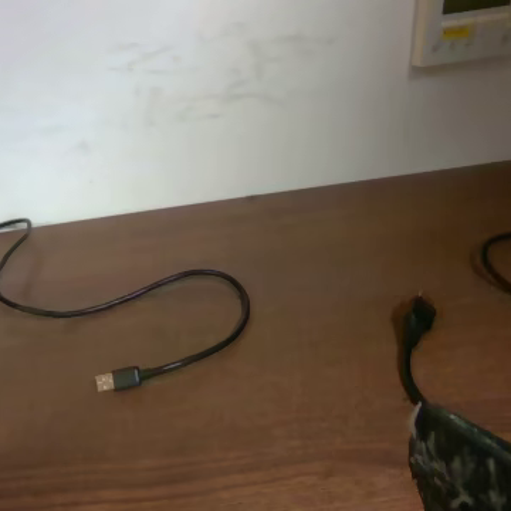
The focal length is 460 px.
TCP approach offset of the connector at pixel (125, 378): 0.202 m
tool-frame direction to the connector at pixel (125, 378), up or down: down
